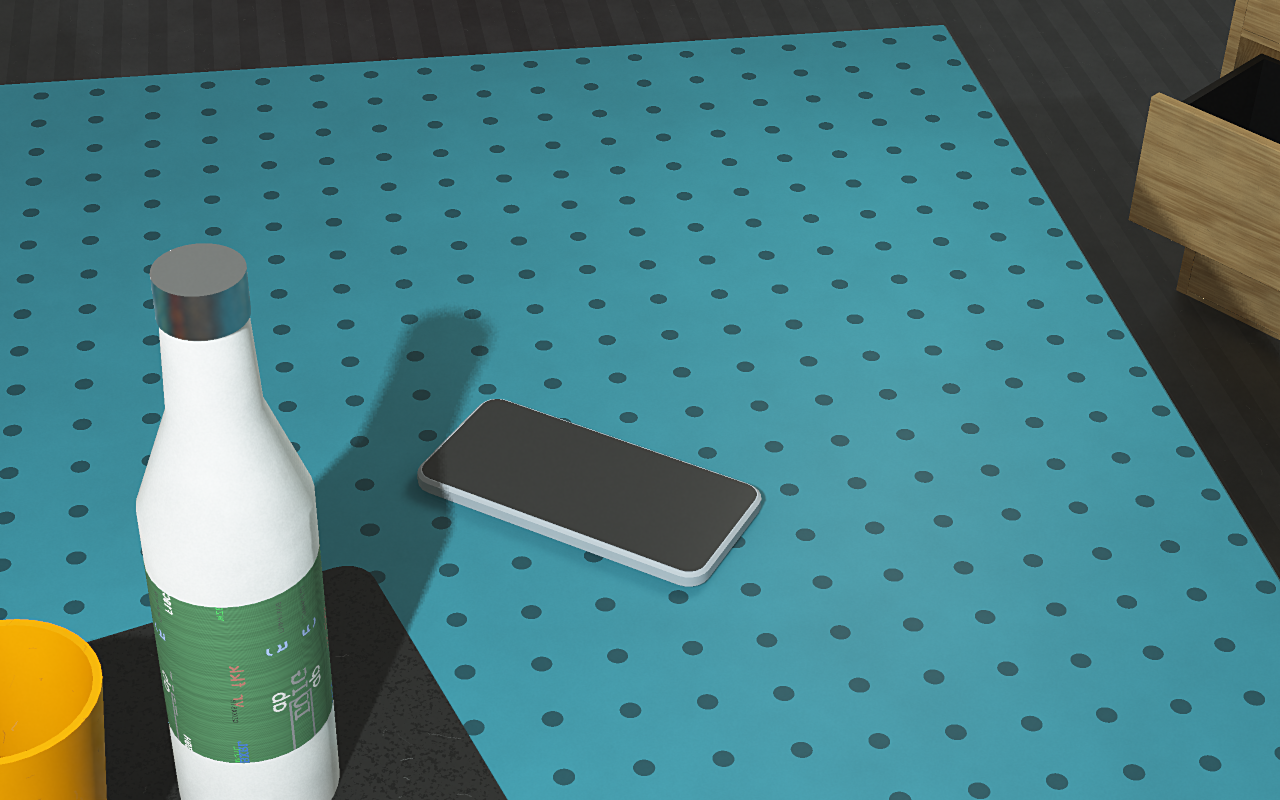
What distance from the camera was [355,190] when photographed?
1160mm

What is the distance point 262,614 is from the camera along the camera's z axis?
2.422 ft

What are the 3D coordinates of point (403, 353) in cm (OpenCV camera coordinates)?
(-11.3, -2.2, 104.4)

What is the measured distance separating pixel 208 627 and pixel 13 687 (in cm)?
7.5

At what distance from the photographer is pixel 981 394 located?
102.8cm

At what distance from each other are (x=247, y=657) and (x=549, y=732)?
14.7 cm

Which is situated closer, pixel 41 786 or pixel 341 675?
pixel 41 786

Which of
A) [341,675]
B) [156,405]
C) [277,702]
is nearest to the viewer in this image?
[277,702]

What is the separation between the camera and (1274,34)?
2.09 metres

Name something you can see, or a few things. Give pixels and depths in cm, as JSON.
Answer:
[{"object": "phone", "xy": [592, 491], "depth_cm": 95.2}]

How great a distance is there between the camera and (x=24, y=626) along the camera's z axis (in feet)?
2.43

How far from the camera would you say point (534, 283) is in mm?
1094

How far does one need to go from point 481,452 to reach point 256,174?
280 millimetres

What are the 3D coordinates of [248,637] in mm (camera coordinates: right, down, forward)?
(-133, 81, 742)

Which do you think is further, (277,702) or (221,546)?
(277,702)

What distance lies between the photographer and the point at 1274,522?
2.02m

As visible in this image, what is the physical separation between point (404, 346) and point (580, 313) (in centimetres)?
8.9

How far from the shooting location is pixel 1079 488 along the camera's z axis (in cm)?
97.4
